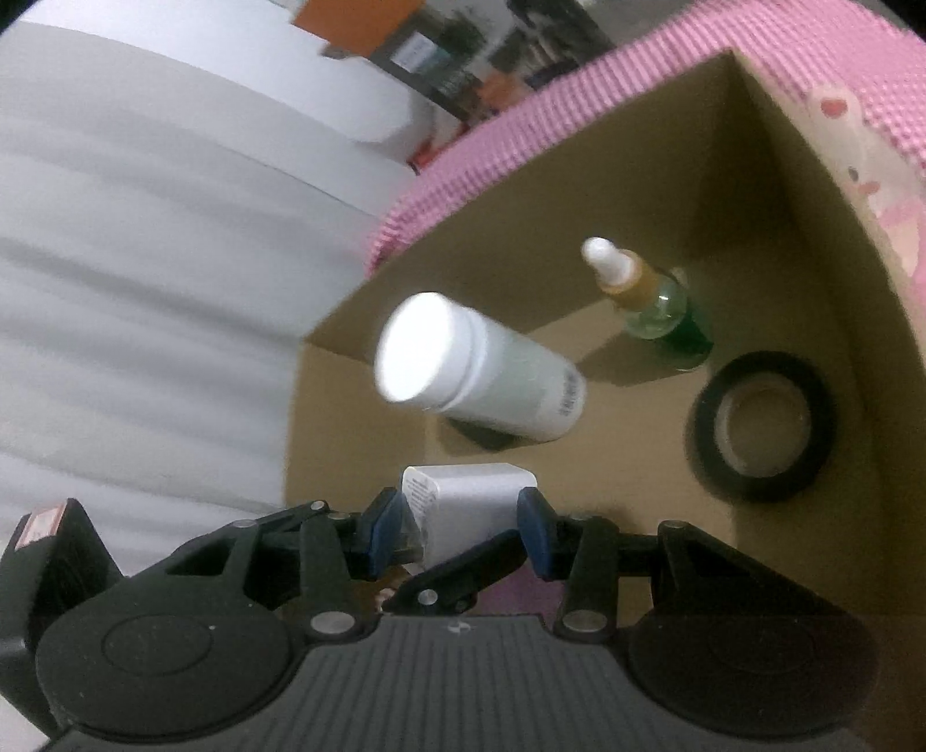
**Is a leftward move in the image the correct choice for getting from the white jar to the black tape roll?**
no

**Cropping in from just one edge, from which edge, top or bottom, would the black tape roll survive longer than the white jar?**
top

**Which is horizontally closer to the image's right edge, the black tape roll or the white jar?**
the black tape roll

